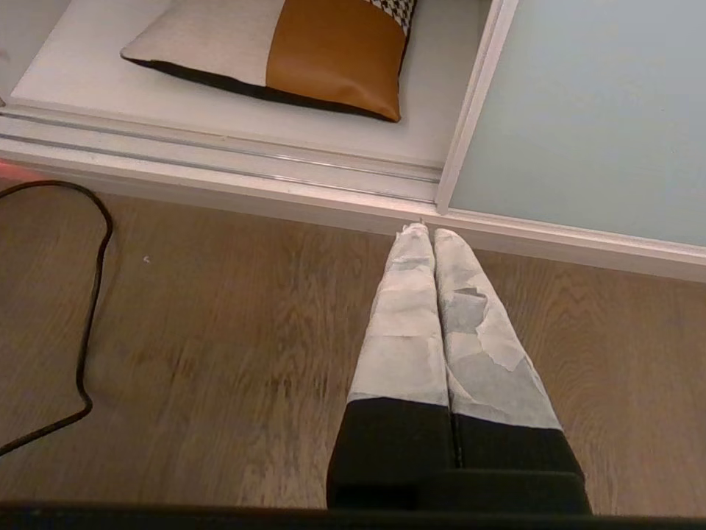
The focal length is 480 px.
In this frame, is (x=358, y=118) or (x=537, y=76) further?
(x=358, y=118)

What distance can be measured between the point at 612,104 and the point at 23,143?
0.869 meters

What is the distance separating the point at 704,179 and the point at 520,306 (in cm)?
31.5

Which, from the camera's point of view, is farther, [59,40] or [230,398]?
[59,40]

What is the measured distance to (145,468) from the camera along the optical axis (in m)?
0.654

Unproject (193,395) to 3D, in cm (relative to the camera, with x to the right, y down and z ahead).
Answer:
(-22.8, 18.8, 69.5)

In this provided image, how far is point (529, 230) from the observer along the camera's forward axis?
74.7cm

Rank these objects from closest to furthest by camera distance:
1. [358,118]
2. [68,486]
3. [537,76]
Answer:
[537,76], [68,486], [358,118]

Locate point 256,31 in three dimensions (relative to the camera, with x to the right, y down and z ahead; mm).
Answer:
(-147, -359, 738)

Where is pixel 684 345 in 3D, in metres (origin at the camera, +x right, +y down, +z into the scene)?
(0.557, 0.136, 0.754)

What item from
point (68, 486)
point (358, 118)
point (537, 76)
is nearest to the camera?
point (537, 76)

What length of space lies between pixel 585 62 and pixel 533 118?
0.089m

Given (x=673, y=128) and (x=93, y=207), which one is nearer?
(x=673, y=128)

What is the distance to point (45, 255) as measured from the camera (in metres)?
0.786

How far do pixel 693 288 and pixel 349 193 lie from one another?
0.633 meters

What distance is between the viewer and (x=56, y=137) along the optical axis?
798mm

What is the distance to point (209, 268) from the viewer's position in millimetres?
782

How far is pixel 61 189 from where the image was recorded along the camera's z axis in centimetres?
83.6

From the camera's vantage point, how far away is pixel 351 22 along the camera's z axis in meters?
0.760

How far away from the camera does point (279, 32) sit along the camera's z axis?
73.8 cm

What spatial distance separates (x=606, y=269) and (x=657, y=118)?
33.9 centimetres

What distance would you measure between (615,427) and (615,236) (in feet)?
0.982

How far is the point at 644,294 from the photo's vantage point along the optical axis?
789 millimetres
